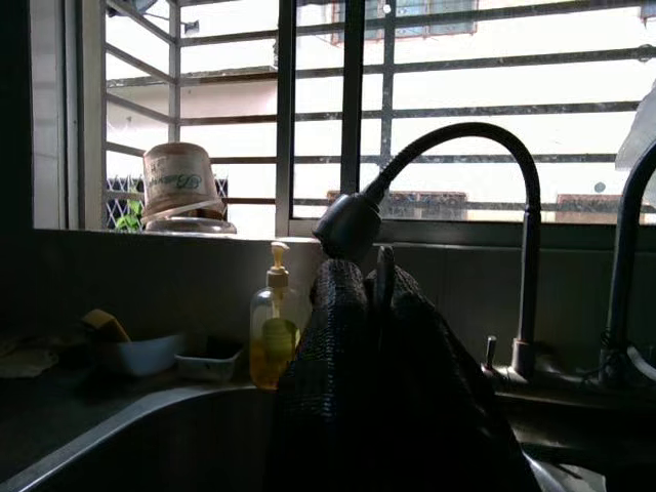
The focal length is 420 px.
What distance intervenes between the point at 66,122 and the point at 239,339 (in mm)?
540

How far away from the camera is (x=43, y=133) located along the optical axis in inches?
28.72

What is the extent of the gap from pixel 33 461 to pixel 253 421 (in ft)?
0.768

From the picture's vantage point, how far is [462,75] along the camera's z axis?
699 mm

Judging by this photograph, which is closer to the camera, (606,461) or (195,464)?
(606,461)

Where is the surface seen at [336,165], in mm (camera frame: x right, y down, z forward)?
(14, -122, 666)

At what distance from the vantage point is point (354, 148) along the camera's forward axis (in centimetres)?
63.6

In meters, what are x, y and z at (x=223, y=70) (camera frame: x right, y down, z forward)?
(-0.277, -0.457, 1.101)

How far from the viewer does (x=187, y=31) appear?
111.8 cm

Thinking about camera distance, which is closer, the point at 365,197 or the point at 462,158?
the point at 365,197

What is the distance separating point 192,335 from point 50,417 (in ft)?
0.675

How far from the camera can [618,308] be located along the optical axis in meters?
0.389

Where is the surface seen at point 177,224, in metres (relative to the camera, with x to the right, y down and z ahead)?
(-0.307, -0.034, 0.849)

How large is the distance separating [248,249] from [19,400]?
1.059 ft

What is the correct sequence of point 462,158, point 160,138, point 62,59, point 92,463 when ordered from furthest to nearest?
1. point 160,138
2. point 62,59
3. point 462,158
4. point 92,463

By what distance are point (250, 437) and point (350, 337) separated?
0.521m

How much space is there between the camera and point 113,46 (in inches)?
35.51

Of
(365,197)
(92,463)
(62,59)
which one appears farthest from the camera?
(62,59)

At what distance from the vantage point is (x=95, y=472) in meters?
0.389

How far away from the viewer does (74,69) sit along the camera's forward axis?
78.4 cm

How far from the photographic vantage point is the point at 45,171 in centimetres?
73.4

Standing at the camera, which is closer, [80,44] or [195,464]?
[195,464]

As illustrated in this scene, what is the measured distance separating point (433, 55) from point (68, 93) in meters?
0.672
